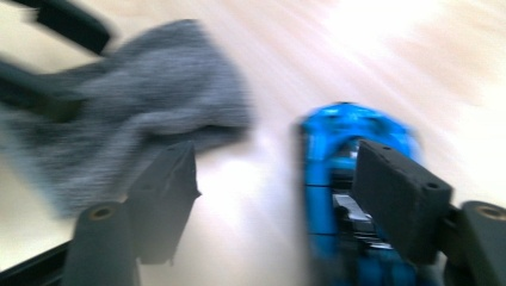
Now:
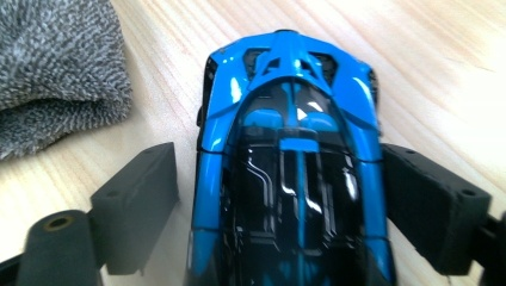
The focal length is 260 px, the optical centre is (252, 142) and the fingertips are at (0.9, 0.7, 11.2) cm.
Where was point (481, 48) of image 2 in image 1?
[473, 91]
